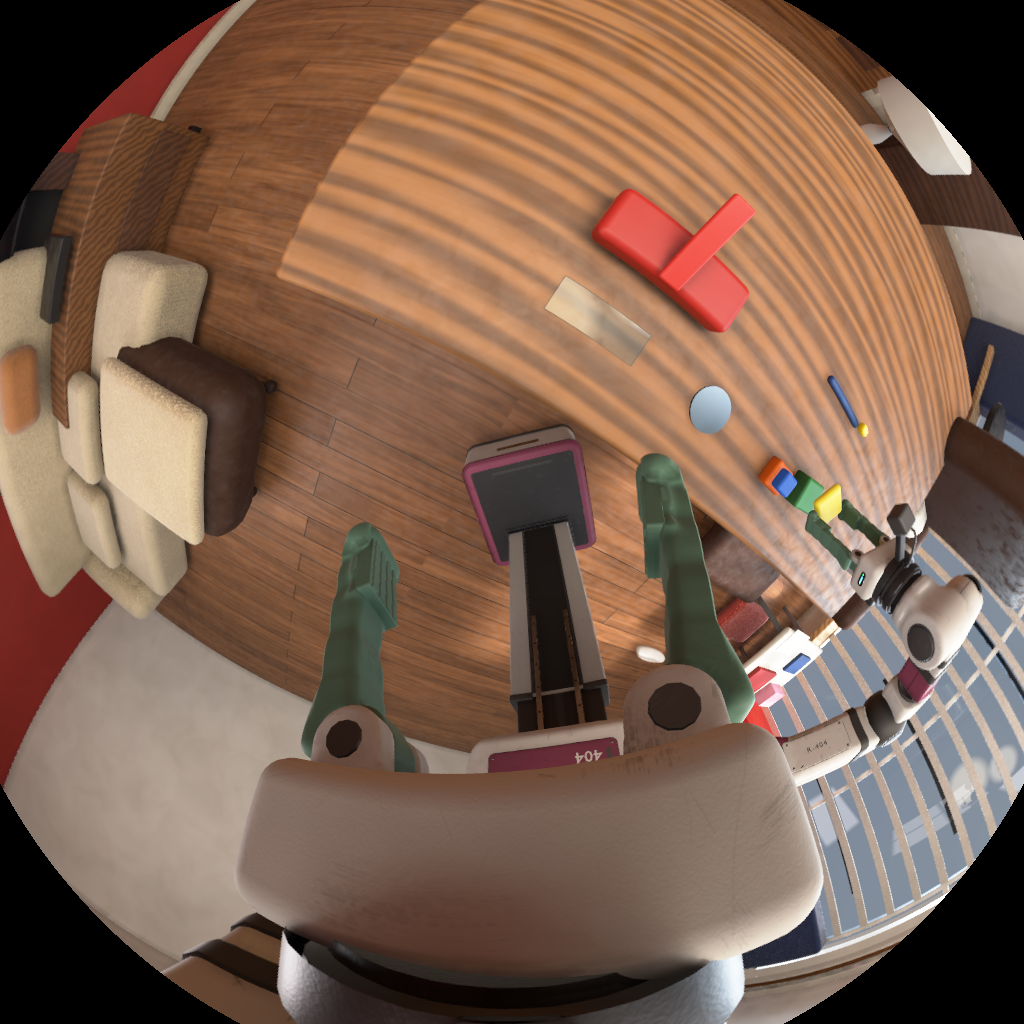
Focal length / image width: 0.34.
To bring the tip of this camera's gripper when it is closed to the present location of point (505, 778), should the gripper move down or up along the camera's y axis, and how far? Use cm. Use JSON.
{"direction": "down", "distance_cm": 3.3}

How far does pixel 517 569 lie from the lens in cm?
101.4

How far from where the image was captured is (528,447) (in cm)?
107.0

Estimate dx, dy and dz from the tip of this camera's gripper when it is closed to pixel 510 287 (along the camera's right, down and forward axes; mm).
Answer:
(0, -263, 213)

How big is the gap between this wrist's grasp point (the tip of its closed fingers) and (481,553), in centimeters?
142.9

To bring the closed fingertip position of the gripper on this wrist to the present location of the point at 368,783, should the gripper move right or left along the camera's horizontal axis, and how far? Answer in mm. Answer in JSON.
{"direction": "left", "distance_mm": 19}

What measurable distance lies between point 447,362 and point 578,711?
3.631 feet

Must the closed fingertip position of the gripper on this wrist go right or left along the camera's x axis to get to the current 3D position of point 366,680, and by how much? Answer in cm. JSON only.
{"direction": "left", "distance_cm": 3.7}

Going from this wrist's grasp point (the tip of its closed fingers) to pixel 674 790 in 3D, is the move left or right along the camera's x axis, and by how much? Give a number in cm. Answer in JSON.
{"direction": "right", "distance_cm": 2.1}

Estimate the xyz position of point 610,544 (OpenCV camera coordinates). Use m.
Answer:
(0.445, 0.147, 1.531)

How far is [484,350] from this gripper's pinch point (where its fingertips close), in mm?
321

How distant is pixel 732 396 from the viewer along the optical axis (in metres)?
0.410

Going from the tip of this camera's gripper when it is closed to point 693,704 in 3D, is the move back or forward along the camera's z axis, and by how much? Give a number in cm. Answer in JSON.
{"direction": "back", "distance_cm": 8.9}

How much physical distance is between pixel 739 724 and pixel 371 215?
19.82 inches

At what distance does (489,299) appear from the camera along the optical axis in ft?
1.167

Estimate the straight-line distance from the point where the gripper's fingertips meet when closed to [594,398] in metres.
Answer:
0.337

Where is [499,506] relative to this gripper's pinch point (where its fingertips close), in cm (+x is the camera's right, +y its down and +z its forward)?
(-3.9, -2.1, 100.9)

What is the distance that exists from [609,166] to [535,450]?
825mm

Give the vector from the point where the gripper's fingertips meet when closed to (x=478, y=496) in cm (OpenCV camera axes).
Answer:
(-10.6, -5.3, 98.9)

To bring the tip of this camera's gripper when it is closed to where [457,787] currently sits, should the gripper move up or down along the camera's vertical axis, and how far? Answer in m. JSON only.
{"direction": "down", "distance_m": 0.034}
